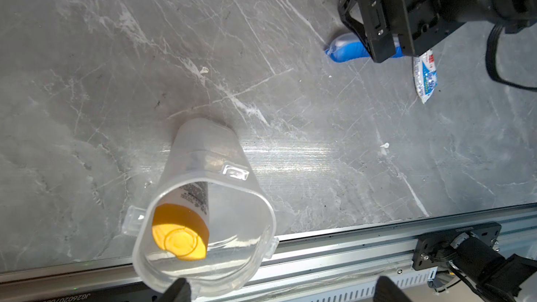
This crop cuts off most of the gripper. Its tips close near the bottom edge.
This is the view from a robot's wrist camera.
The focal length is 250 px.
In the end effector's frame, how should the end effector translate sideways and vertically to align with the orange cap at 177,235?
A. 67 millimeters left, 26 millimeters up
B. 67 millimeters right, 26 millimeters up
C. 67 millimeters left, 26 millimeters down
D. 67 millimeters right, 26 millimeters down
C
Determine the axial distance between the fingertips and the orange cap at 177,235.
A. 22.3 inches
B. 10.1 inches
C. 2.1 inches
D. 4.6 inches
C
